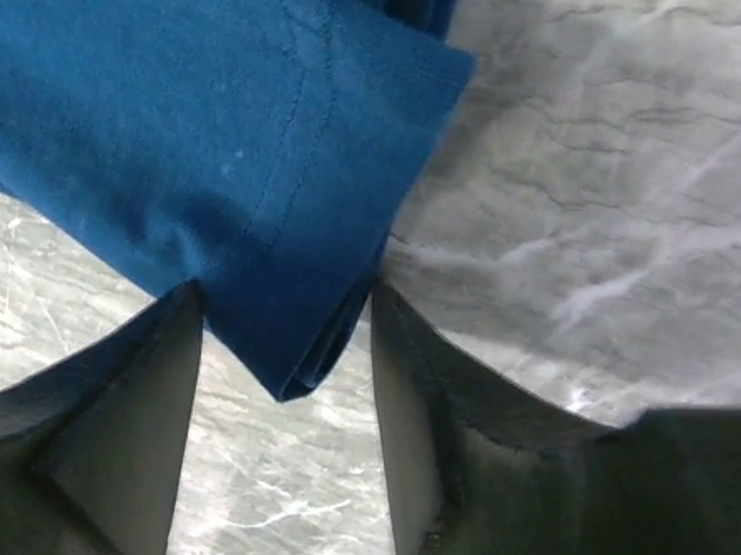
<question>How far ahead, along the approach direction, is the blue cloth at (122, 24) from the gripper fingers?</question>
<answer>roughly 2.4 cm</answer>
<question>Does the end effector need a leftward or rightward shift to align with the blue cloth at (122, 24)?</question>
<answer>left</answer>
